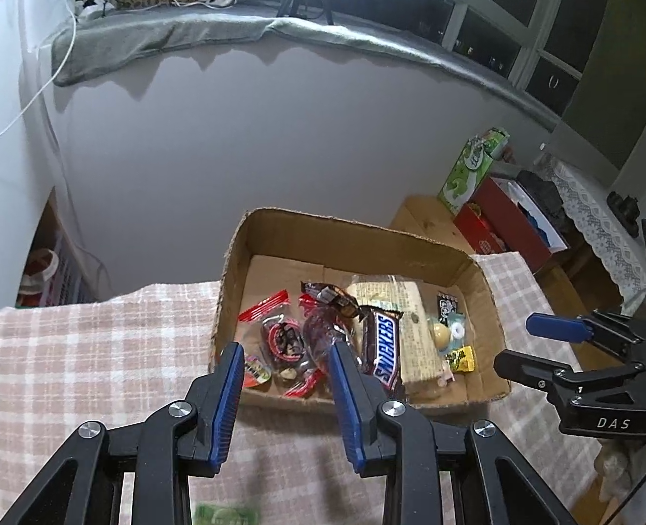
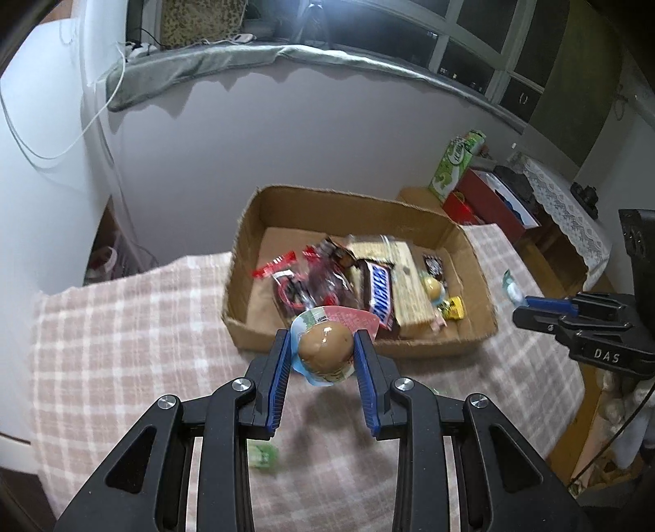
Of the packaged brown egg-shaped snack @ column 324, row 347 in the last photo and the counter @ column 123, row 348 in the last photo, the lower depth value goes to the packaged brown egg-shaped snack.
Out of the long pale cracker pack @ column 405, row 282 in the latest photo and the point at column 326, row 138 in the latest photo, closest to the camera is the long pale cracker pack @ column 405, row 282 in the latest photo.
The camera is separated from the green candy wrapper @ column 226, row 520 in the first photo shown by 0.158 m.
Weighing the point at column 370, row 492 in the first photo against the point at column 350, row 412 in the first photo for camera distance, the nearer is the point at column 350, row 412 in the first photo.
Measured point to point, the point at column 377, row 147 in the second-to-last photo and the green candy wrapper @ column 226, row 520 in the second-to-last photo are 0.794 m apart.
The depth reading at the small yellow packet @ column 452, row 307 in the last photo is 0.270 m.
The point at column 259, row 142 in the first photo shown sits 0.630 m from the camera.
